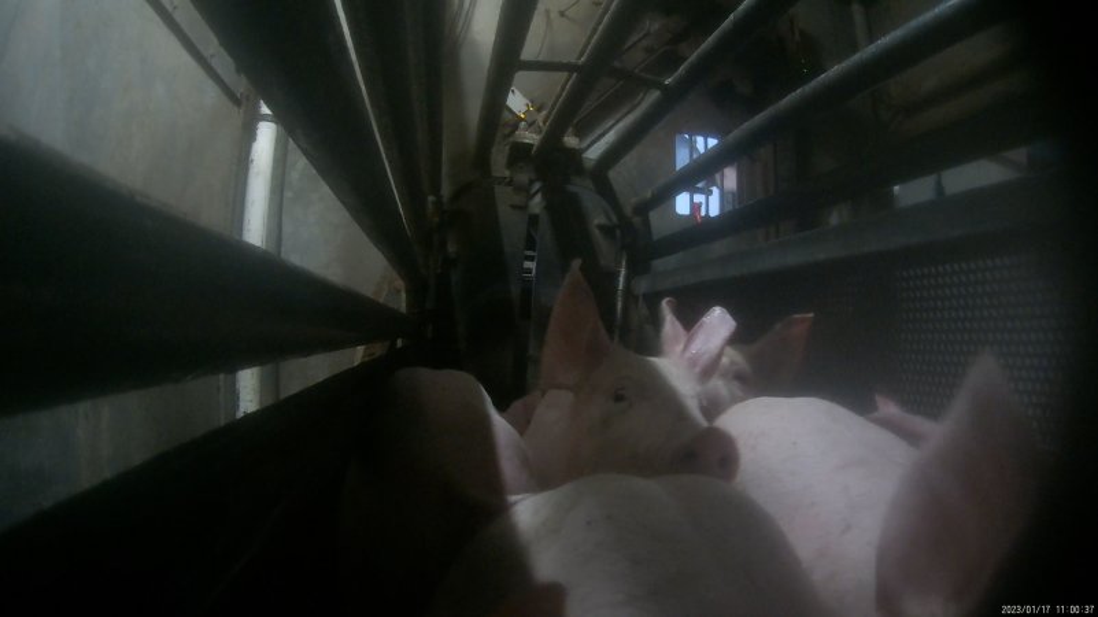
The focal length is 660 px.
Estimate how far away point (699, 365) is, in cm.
110.8
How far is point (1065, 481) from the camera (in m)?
0.661
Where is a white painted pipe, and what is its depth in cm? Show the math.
Position in the image: (258, 232)
Opposite edges: (241, 416), (263, 103)
Size in pixels = √((263 − 241)² + (416 − 103)²) = 314 px
Physical size ≈ 80.0 cm
Distance = focal length × physical size / size in pixels = 660 × 80.0 / 314 = 168.2 cm
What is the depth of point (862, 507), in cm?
77.7
